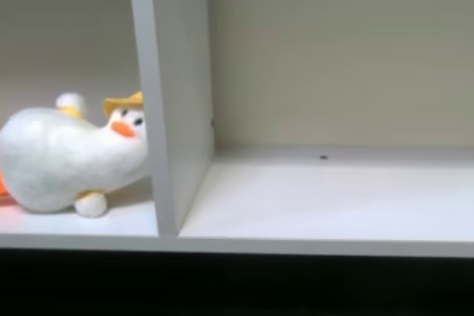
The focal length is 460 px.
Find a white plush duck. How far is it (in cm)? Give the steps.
Location: (69, 160)
Edge pixels: (38, 109), (40, 211)
Apparent span = √((40 − 38)² + (211 − 109)²) = 102 px
Real span ≈ 7.3 cm
Depth = focal length × real span / apparent span = 460 × 7.3 / 102 = 32.9 cm
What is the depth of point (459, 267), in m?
0.427
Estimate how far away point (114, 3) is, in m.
0.393
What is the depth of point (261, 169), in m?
0.425
